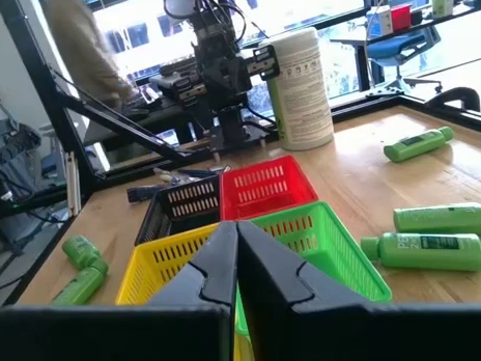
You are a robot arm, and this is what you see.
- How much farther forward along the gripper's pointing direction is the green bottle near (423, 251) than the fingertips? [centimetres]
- 16.4cm
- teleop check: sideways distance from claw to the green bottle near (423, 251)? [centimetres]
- right 18.5cm
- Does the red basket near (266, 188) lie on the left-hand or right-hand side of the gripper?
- right
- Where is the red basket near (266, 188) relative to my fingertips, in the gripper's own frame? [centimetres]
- right 7.9cm, down 14.6cm, forward 38.1cm
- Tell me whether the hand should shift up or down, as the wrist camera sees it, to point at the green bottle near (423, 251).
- down
